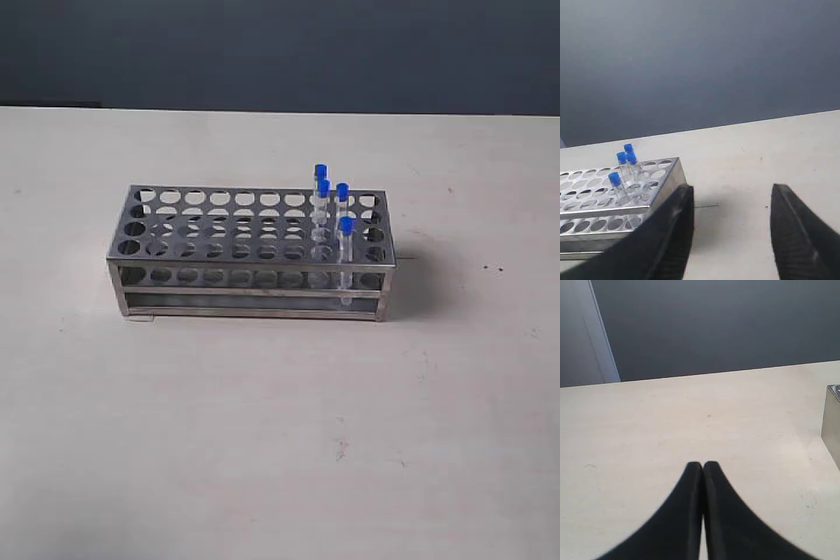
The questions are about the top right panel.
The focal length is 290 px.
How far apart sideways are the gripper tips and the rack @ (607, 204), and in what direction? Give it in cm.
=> 15.9cm left.
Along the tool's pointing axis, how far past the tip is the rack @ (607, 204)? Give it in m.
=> The rack @ (607, 204): 0.213m.
